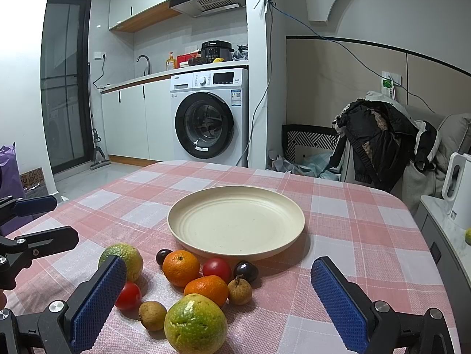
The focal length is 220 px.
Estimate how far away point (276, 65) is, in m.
1.397
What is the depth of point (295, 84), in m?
1.688
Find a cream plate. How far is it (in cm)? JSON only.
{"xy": [249, 223], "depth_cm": 32.7}
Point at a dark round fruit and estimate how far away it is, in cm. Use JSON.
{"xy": [245, 269], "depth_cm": 21.7}
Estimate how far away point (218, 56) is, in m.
1.681
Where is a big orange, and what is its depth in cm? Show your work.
Location: (181, 266)
Opposite edges: (166, 277), (195, 256)
Size in the image = √((195 - 166)² + (277 - 256)²) = 36 px
Real size ≈ 3.6 cm
Depth = focal length · real size / size in the image = 220 · 3.6 / 36 = 22.0 cm
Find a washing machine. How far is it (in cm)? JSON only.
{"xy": [209, 101], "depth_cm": 147.9}
